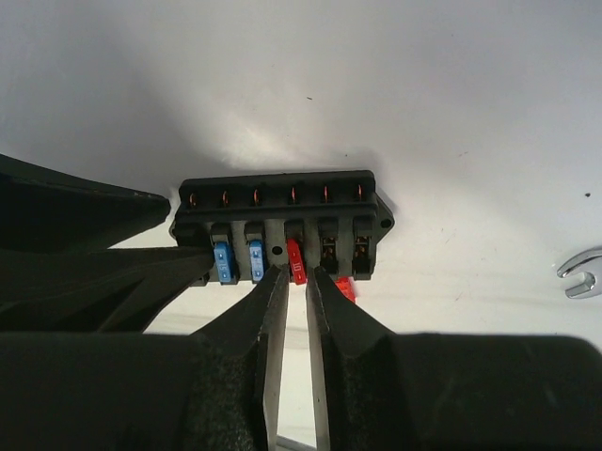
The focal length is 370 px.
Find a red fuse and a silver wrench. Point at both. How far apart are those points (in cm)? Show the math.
Red fuse: pixel (295, 260), depth: about 16.3 cm
Silver wrench: pixel (586, 262), depth: about 19.8 cm
Gap in the image plane: about 15.7 cm
Depth gap = 19.8 - 16.3 = 3.5 cm
Distance = sqrt(gap in the image plane^2 + depth gap^2) = sqrt(15.7^2 + 3.5^2) = 16.1 cm
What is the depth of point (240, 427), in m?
0.061
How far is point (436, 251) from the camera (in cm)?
20.1
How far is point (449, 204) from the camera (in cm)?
18.4
